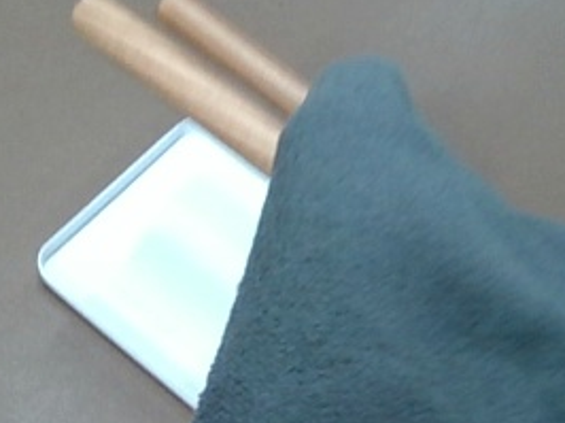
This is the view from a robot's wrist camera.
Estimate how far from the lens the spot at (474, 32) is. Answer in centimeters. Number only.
45.8

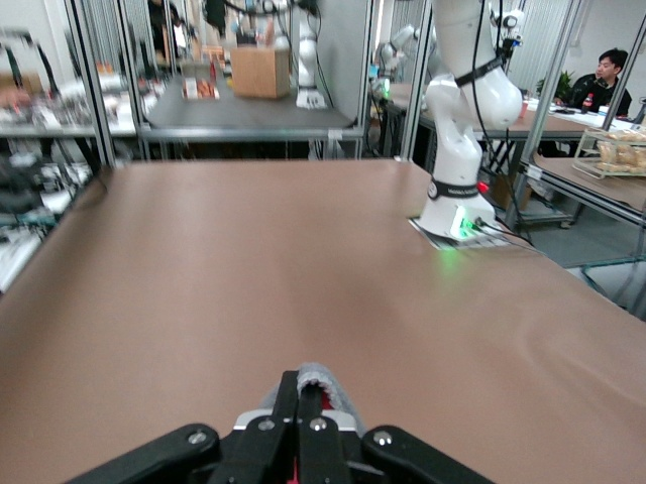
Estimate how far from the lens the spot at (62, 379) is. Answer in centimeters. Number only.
56.5

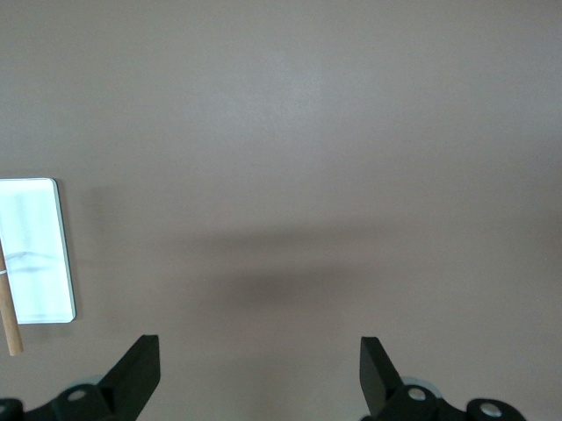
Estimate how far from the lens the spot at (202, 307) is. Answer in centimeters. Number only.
56.0

